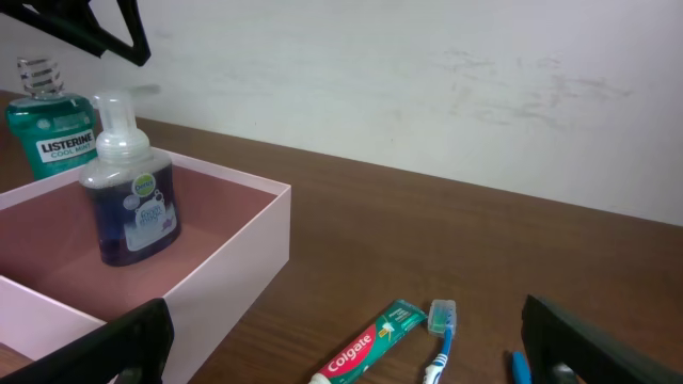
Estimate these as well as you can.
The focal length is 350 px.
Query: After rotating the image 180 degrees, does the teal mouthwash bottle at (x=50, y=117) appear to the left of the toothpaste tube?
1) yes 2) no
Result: 2
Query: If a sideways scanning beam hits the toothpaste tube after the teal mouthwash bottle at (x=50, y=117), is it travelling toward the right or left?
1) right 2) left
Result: 1
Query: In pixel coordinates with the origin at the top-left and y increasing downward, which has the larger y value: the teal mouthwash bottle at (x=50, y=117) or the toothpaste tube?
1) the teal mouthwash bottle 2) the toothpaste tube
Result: 2
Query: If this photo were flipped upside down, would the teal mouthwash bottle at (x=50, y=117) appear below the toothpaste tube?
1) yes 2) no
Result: 1
